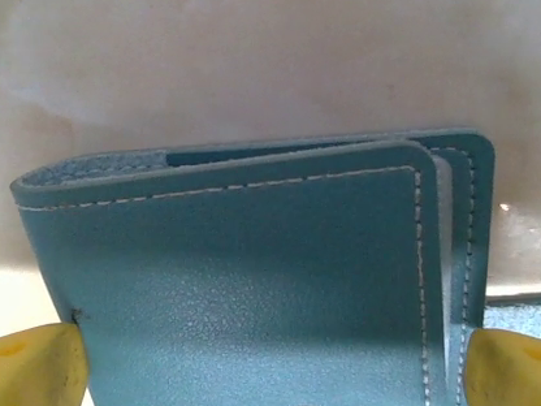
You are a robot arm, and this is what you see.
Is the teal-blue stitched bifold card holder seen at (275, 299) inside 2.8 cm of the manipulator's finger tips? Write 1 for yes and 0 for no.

1

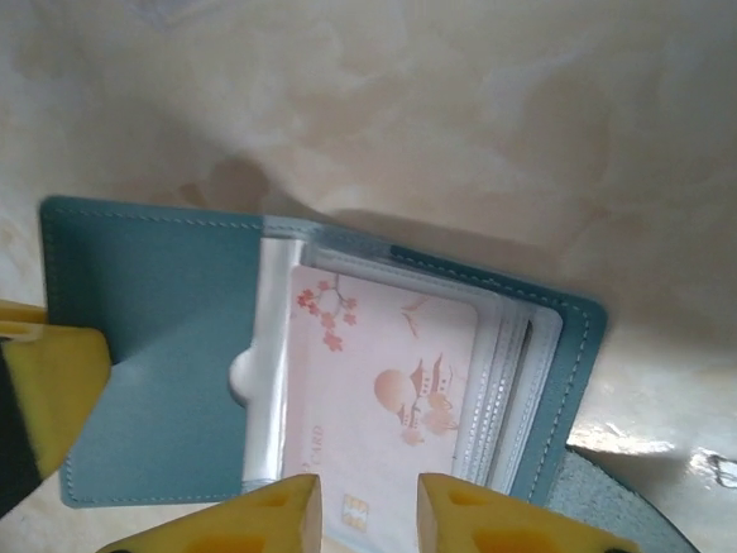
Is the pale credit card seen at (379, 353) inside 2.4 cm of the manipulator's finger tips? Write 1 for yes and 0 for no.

0

